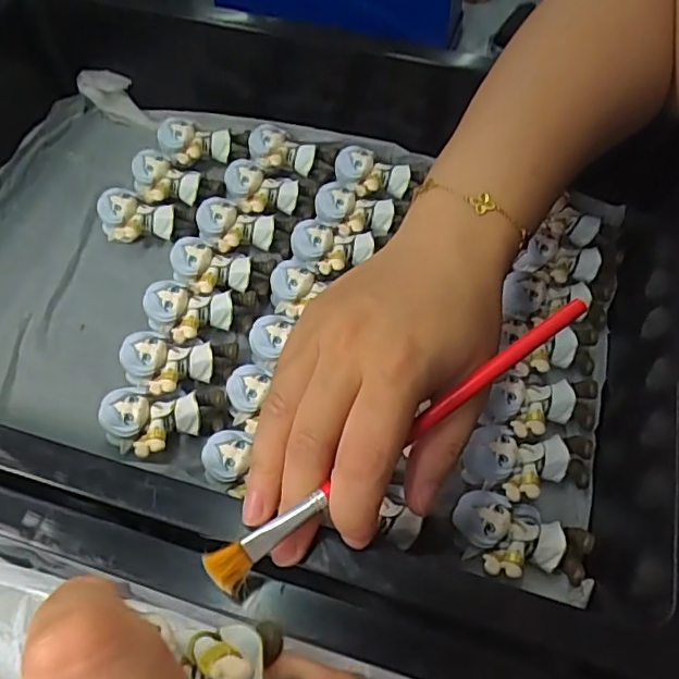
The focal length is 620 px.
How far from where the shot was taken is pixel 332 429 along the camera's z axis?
8.07 inches

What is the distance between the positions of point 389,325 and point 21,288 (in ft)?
0.892

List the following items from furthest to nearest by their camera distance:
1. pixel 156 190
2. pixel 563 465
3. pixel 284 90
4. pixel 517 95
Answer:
pixel 284 90, pixel 156 190, pixel 563 465, pixel 517 95

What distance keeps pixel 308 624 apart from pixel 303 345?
0.095 metres

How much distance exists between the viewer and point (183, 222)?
1.299ft

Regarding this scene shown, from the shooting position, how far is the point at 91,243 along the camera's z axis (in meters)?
0.400

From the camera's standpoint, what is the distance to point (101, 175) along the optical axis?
0.429 metres

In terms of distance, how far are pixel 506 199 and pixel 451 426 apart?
95 millimetres

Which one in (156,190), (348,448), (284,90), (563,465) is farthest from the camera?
(284,90)

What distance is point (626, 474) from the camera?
316mm

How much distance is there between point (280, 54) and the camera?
1.320 ft

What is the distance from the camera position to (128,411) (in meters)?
0.313

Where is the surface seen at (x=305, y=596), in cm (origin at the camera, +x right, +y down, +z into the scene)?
(-1.2, 8.8, 21.0)

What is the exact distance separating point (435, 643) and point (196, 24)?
1.171ft

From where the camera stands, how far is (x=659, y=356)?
13.22 inches

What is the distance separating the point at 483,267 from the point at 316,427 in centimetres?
9.0

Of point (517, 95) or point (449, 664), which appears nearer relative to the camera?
point (449, 664)

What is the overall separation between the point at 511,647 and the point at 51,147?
16.51 inches

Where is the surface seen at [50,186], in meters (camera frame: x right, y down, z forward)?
(-0.199, -0.105, 0.424)

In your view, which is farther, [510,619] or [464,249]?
[464,249]

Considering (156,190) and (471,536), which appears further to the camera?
(156,190)

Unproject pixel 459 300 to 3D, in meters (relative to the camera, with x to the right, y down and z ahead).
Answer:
(0.044, -0.014, 0.223)

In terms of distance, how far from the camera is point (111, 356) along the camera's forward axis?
1.160ft
